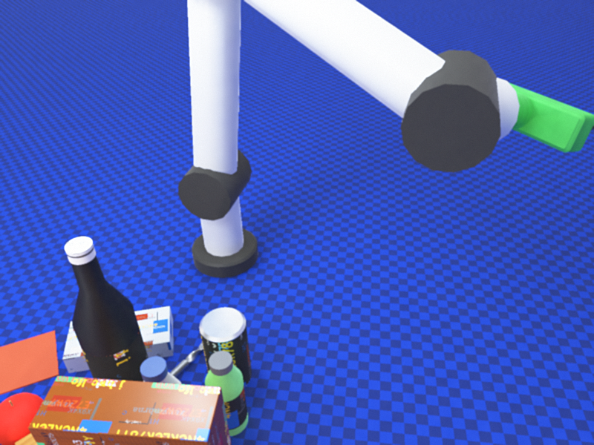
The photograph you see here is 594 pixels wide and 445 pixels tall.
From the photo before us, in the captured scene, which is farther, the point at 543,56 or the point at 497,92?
the point at 543,56

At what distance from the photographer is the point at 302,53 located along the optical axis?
2.074m

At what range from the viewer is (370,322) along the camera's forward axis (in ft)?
2.905

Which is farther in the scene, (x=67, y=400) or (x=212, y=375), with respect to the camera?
(x=212, y=375)

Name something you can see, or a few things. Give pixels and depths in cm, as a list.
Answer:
- bottle (230, 389): 66.5 cm

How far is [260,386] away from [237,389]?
0.395 ft

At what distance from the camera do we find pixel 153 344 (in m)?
0.812

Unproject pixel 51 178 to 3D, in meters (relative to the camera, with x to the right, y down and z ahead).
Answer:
(-0.626, -0.113, 1.308)

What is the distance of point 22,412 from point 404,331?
582 mm

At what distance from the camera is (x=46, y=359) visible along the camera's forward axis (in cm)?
83.3

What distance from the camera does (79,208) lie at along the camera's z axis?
1195 mm

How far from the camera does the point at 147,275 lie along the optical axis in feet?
3.272

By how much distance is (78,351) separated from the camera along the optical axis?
80.2 cm

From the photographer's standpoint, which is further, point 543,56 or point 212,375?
point 543,56

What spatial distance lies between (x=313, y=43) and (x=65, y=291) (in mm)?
673

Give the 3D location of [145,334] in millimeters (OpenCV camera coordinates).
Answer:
(-244, 182, 827)

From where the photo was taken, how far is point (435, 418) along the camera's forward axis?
733mm

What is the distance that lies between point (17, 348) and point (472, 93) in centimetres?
80.1
